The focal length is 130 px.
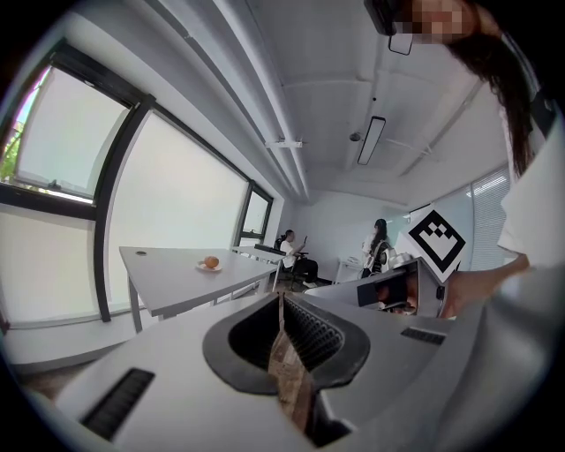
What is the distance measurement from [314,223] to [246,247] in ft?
7.276

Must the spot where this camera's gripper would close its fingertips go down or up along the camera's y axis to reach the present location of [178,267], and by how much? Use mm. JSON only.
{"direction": "down", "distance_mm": 147}

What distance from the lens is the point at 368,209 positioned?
10.443 ft

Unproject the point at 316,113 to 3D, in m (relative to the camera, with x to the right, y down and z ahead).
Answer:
(0.633, -2.082, 1.976)

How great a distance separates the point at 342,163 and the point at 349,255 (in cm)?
249.4

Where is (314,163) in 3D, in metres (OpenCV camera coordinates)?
(0.974, -1.873, 3.698)

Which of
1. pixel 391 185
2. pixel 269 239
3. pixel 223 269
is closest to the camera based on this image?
pixel 223 269

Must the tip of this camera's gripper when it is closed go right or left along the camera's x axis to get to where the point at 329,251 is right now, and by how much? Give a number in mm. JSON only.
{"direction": "right", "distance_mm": 1229}

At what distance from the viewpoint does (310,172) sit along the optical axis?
3787mm

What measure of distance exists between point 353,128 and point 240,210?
2.613 metres

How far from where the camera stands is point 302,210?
3.650m

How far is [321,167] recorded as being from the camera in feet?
12.178

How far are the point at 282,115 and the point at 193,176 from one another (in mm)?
1020

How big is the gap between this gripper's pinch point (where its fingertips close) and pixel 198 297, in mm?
437

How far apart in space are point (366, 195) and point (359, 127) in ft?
6.089

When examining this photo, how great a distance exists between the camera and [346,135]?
229.9 centimetres

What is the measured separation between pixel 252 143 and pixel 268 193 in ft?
4.177

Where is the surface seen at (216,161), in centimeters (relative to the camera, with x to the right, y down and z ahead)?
(-77.3, -76.5, 139.7)

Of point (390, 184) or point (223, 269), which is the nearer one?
point (223, 269)

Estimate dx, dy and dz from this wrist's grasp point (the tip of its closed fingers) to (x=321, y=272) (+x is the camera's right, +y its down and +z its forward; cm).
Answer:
(102.8, 114.7, 318.4)

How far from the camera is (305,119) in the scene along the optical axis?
2.182 meters

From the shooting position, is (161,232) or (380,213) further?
(380,213)

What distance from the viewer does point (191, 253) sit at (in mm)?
801

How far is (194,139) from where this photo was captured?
996 millimetres

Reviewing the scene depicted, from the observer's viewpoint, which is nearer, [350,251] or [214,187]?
[214,187]

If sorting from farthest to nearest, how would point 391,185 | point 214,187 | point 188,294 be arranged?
point 391,185
point 214,187
point 188,294

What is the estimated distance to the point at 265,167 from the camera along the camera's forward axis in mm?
1806
